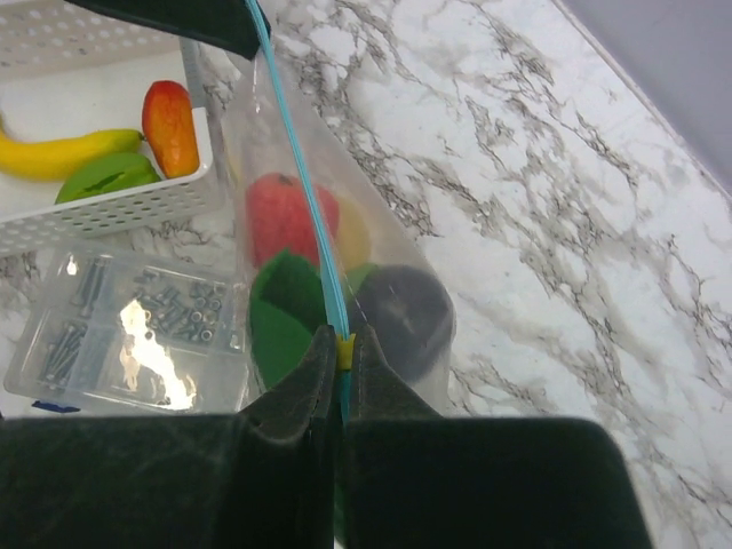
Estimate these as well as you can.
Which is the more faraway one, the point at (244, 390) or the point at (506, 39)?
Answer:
The point at (506, 39).
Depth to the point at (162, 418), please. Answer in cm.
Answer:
3.4 centimetres.
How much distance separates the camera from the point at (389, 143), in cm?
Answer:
46.6 centimetres.
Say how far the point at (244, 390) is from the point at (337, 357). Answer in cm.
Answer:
30.8 centimetres.
